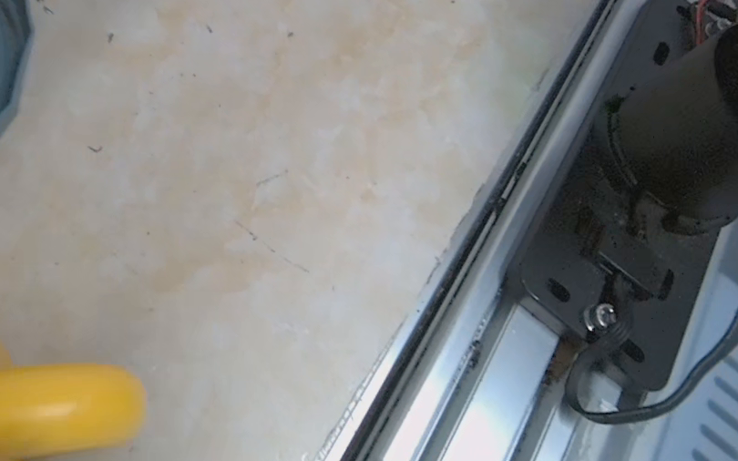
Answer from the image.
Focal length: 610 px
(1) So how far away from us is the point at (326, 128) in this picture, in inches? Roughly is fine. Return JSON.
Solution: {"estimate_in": 11}
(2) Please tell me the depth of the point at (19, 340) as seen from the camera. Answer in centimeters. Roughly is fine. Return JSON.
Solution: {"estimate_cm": 20}
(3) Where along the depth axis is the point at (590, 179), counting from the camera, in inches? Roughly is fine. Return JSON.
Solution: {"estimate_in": 12}
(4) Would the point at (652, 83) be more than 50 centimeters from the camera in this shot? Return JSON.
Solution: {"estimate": false}
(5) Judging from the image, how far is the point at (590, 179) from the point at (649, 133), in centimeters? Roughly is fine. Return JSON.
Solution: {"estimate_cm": 3}
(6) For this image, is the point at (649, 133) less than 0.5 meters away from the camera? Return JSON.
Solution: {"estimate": true}
